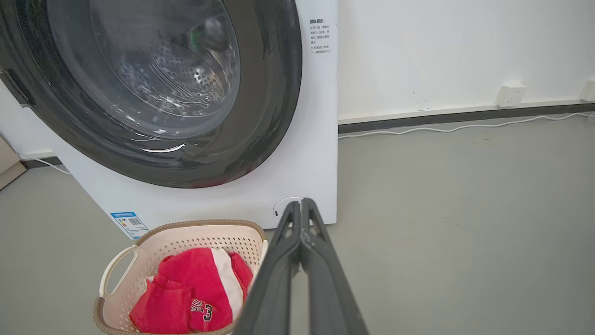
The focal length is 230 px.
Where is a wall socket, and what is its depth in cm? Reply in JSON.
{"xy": [510, 94], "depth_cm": 78.0}
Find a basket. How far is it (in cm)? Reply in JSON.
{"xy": [186, 238], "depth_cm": 49.9}
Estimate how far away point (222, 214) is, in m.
0.557
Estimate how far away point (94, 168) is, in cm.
46.6
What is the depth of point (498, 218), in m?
0.541
